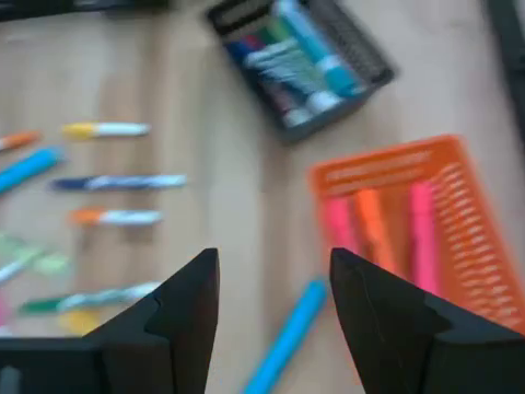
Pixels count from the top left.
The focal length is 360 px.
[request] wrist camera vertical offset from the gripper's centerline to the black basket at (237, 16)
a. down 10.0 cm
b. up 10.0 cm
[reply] b.
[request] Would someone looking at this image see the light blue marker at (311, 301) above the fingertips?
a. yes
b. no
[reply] b.
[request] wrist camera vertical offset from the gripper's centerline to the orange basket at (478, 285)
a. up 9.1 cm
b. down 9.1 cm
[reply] b.
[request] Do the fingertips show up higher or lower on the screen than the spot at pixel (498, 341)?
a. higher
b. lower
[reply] a.
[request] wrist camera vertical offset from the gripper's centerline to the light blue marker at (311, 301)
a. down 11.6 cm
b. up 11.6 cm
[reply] a.
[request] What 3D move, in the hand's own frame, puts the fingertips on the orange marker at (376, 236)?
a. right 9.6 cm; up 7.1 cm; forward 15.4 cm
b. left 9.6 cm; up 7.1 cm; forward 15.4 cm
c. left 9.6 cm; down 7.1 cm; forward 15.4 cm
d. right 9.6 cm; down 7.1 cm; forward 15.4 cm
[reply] d.
